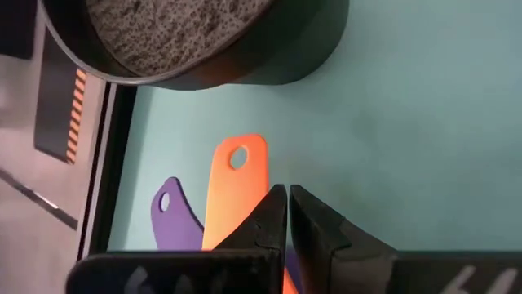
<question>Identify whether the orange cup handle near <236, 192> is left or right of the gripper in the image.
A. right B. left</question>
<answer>B.</answer>
